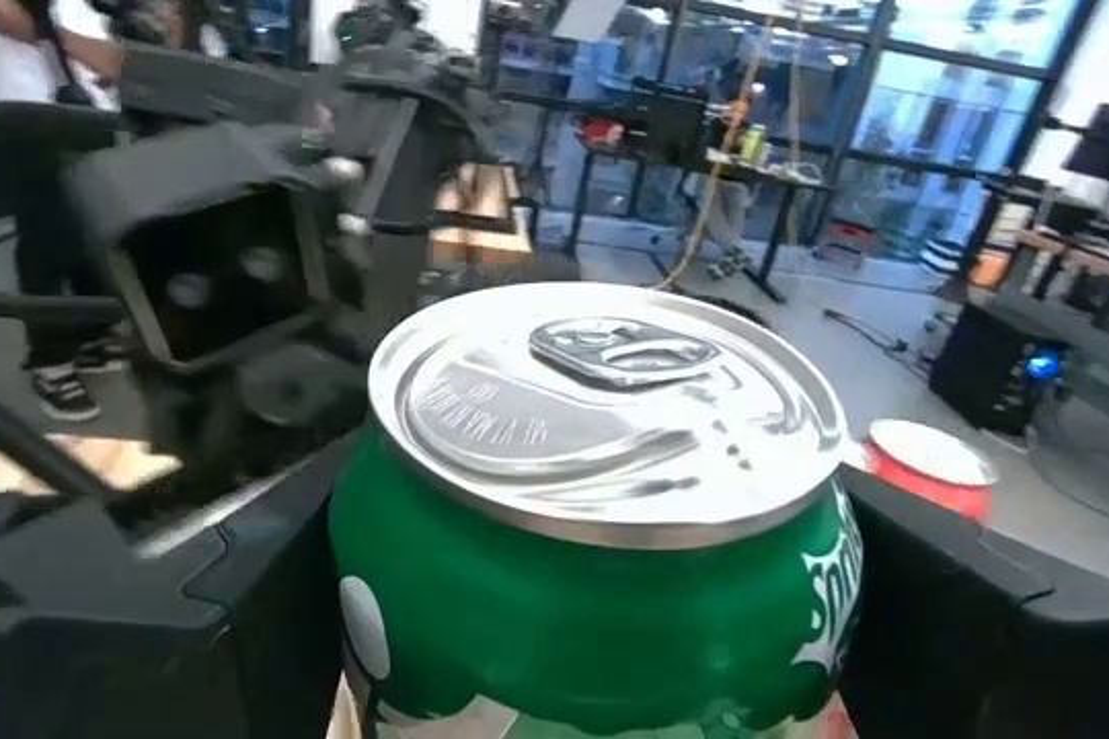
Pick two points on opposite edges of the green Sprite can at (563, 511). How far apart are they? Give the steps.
Physical size ~ 5.8 cm
Edges: (331, 511), (849, 511)
Size in the image = 849 - 331 = 518 px
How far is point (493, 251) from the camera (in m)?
1.462
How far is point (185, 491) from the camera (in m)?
0.165
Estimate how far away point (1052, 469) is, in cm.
262.3
